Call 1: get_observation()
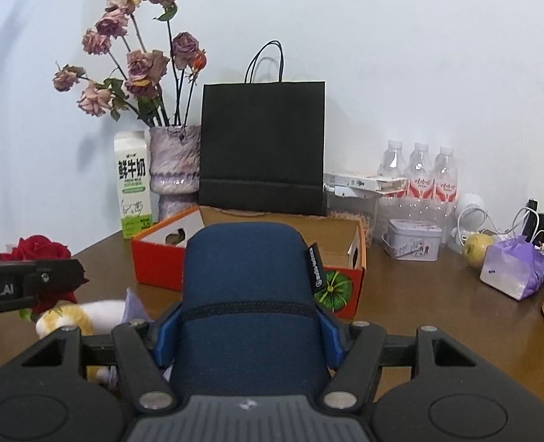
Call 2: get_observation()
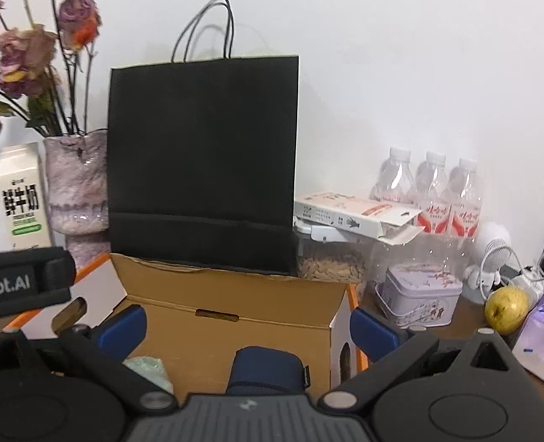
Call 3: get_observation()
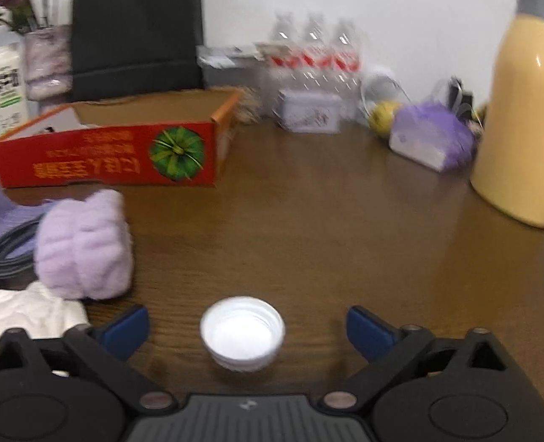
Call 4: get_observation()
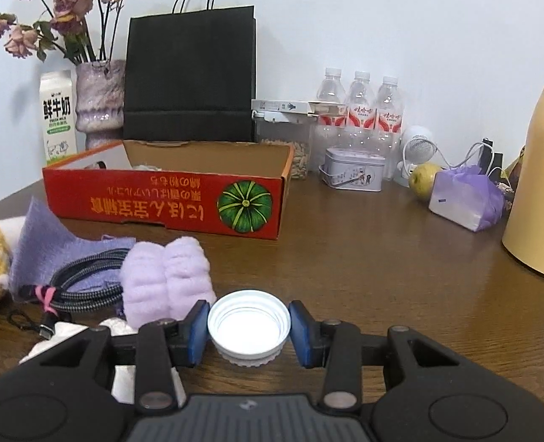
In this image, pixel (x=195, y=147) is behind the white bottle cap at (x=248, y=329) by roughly 41.4 cm.
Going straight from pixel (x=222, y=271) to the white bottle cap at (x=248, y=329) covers 16.2 cm.
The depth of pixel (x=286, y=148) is 52.2 cm.
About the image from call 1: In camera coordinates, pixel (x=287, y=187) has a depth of 60.3 cm.
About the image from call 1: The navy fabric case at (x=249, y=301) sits 11.6 cm from the camera.
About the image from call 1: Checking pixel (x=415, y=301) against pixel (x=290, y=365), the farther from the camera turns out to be pixel (x=415, y=301).
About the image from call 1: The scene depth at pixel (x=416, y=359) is 7.1 cm.
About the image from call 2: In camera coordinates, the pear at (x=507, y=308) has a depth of 32.8 cm.
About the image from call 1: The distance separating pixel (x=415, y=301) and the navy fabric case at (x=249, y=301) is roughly 38.0 cm.
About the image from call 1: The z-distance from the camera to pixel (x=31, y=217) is 90.4 cm.
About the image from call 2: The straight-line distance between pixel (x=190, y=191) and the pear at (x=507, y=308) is 45.5 cm.
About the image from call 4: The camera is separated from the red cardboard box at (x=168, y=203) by 33.7 cm.
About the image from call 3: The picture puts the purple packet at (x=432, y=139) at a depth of 39.8 cm.
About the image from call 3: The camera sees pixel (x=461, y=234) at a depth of 26.5 cm.
